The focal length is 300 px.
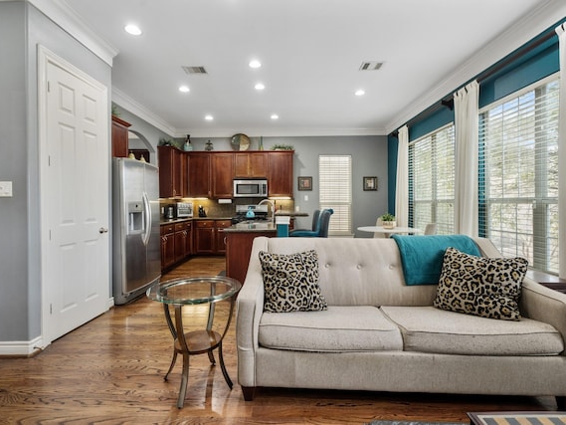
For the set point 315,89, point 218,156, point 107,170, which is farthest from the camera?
point 218,156

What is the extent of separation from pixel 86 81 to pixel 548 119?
4.19m

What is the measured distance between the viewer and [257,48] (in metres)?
3.14

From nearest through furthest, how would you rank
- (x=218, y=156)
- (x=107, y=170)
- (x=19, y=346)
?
(x=19, y=346)
(x=107, y=170)
(x=218, y=156)

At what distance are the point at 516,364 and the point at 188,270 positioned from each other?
472 centimetres

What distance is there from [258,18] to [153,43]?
1.16 meters

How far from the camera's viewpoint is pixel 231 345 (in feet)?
7.86

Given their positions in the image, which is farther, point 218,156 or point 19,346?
point 218,156

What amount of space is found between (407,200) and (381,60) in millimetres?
2876

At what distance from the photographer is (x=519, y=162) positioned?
2.89 meters

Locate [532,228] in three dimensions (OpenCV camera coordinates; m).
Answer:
(2.30, 0.15, 2.76)

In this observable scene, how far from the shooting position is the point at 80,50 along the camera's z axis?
275 centimetres

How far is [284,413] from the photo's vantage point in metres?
1.63

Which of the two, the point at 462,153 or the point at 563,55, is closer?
the point at 563,55

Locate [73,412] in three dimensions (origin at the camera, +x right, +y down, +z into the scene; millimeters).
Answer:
(-1166, 1110, 1629)

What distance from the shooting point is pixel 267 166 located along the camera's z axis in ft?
21.2

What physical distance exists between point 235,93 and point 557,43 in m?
3.56

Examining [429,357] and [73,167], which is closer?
[429,357]

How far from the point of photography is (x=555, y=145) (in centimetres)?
249

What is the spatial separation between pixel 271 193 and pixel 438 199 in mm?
3304

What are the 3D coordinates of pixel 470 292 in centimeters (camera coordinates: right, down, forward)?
(118, 50, 189)

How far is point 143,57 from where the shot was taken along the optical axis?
330cm

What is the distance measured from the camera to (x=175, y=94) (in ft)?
14.5
